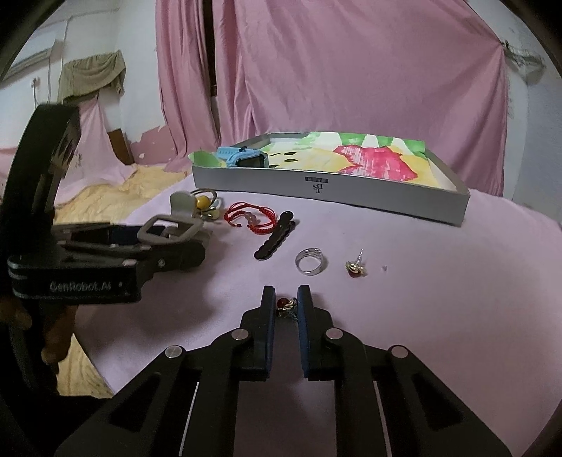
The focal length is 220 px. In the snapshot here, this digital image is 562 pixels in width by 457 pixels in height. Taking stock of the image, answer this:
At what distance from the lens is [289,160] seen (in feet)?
1.163

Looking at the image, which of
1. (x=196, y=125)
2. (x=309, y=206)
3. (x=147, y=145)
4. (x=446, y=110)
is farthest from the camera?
(x=147, y=145)

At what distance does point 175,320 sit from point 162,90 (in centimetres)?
188.7

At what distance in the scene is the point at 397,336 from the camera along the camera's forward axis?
0.100 m

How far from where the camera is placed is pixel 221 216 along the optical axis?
218 mm

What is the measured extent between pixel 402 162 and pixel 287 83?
81.8 centimetres

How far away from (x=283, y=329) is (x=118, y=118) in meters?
2.809

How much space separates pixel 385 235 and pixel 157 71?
2.046 meters

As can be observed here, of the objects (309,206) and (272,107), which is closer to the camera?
(309,206)

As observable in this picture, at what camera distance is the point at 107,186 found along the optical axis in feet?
4.564

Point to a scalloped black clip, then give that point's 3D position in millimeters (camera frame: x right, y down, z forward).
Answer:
(276, 241), at (-5, 3, 174)

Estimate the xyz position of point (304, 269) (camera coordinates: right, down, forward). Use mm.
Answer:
(15, 23, 150)

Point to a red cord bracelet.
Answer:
[248,218]

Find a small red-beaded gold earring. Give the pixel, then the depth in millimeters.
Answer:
(286, 305), 119 millimeters

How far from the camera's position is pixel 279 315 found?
0.391 feet

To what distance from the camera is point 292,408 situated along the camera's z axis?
77mm

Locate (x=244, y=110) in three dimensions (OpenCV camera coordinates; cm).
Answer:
(-19.1, -63.0, 93.5)

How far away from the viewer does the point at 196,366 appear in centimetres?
6.1

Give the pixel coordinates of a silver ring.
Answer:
(310,261)

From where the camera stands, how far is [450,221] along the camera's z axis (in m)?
0.173

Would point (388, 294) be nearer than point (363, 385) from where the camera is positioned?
No
